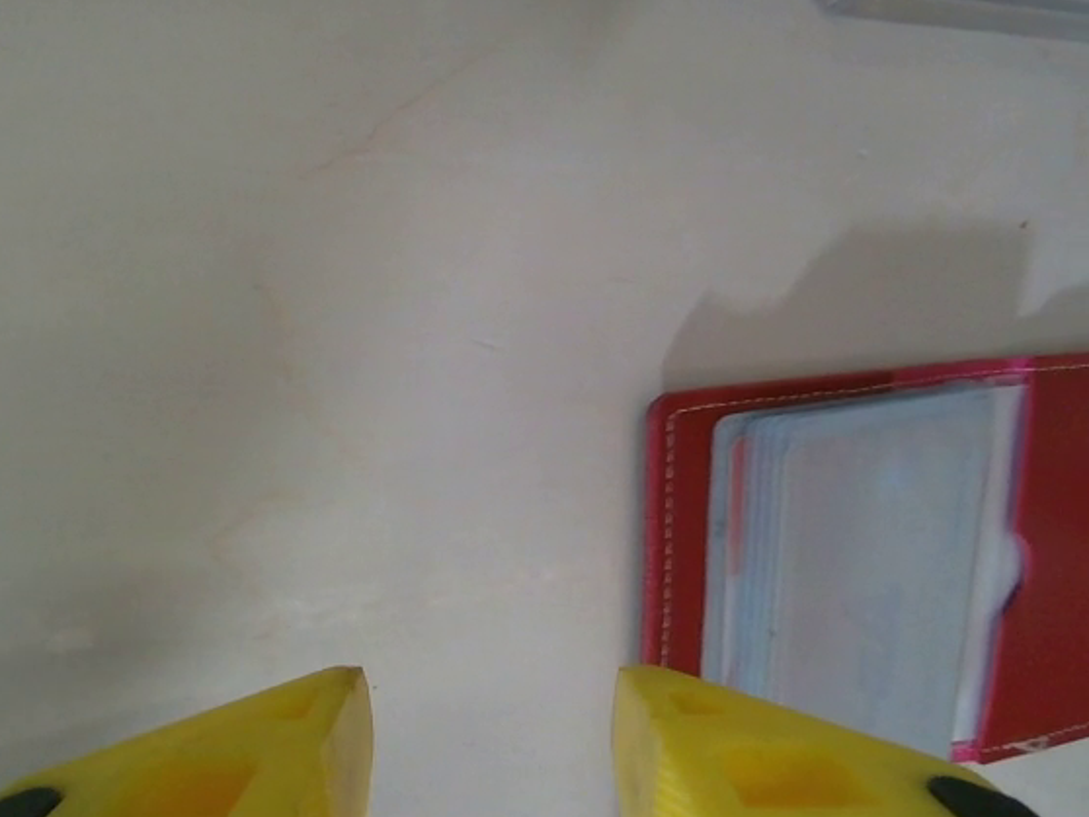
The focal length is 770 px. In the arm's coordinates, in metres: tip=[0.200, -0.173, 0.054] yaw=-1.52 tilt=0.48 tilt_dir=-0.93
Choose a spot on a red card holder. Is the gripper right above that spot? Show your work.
Red card holder: pixel (1045, 702)
Where the gripper would land: (398, 587)
Offset right in the image ≈ 0.167 m
Offset up in the image ≈ -0.060 m
Image right, in the arm's axes = (cos(yaw), sin(yaw)) = (cos(-1.52), sin(-1.52)) = (0.051, -0.999)
Image up, in the arm's axes = (-sin(yaw), cos(yaw)) = (0.999, 0.051)
Move = offset right * image right + offset up * image up = 0.167 * (0.051, -0.999) + (-0.060) * (0.999, 0.051) = (-0.051, -0.170) m
Goal = tip + move = (0.200, -0.173) + (-0.051, -0.170) = (0.149, -0.343) m
Distance to move = sqrt((-0.051)^2 + (-0.170)^2) = 0.177 m
Lined up (within 0.02 m)? 0.177 >= 0.02, so no
